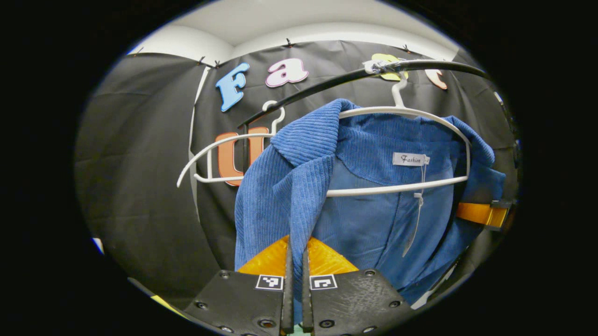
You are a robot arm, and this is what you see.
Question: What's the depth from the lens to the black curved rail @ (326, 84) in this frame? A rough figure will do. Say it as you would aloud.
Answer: One hundred eighty-two millimetres.

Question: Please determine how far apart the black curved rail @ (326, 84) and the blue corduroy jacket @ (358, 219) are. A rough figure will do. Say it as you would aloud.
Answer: Two hundred twelve millimetres.

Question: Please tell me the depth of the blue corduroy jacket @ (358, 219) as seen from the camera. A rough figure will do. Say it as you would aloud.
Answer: One hundred fifty-five millimetres.

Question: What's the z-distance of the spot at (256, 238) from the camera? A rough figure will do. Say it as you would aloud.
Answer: One hundred twenty-three millimetres.

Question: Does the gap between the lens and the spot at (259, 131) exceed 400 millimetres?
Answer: Yes.

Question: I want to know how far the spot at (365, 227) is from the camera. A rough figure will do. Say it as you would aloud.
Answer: One hundred fifty-four millimetres.

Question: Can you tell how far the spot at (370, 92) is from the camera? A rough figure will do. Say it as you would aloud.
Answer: Four hundred seventy-eight millimetres.

